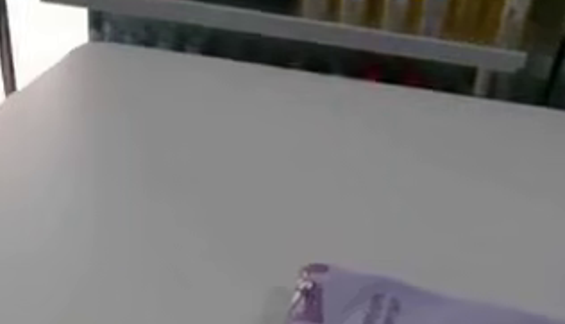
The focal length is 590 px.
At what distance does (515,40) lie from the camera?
108.2 cm

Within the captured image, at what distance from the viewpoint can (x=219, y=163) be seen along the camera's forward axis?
0.407 metres

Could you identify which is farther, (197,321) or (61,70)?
(61,70)

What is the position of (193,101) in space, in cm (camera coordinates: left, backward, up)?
(7.1, -49.1, 4.8)

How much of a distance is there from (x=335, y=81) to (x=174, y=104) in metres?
0.166

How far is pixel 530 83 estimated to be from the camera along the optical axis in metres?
1.069

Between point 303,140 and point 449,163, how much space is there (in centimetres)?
11.5

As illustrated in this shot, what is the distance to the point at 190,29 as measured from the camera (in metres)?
1.299

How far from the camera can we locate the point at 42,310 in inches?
10.34

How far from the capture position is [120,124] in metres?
0.441

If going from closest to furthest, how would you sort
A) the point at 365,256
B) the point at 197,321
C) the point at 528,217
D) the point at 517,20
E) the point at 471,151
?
the point at 197,321 < the point at 365,256 < the point at 528,217 < the point at 471,151 < the point at 517,20

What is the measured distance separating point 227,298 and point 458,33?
3.065 feet

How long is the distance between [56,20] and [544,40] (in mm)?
1155

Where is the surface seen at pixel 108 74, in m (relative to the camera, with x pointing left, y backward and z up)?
(0.147, -0.520, 0.073)

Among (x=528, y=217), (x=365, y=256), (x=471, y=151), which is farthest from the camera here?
(x=471, y=151)

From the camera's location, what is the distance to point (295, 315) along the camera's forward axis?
27.1cm

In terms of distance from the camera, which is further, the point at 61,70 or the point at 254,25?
the point at 254,25

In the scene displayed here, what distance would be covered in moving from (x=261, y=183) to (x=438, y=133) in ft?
0.608

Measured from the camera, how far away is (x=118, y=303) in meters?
0.274

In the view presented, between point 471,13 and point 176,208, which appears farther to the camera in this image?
point 471,13

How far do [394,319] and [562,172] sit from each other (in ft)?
0.865

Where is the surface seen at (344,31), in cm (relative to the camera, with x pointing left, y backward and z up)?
(-11.3, -107.6, 23.1)

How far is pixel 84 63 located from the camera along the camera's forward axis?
53.2cm
